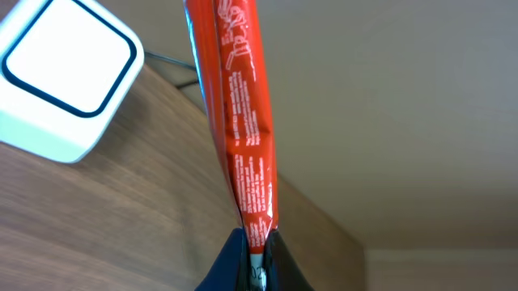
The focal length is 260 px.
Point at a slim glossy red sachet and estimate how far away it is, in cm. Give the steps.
Location: (222, 19)
Opposite edges: (216, 145), (273, 136)
Apparent size = √((273 − 216)² + (145 − 136)²) = 58 px
Real size ≈ 1.8 cm
Depth = focal length × real size / apparent size = 260 × 1.8 / 58 = 8.1 cm
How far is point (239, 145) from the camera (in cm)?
8.0
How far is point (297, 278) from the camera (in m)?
0.060
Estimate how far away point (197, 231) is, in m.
0.342
